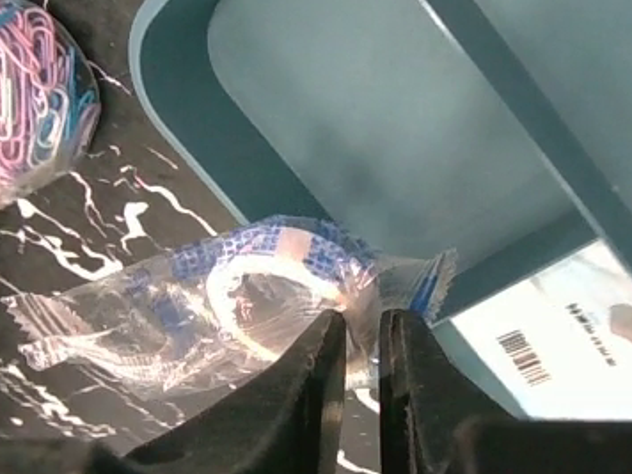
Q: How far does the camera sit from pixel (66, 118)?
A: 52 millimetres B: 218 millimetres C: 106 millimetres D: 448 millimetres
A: B
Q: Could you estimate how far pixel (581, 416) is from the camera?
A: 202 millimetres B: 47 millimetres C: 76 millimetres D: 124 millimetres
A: A
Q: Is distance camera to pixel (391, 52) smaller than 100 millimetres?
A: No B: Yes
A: A
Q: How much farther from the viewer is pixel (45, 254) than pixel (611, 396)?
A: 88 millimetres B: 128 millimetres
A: A
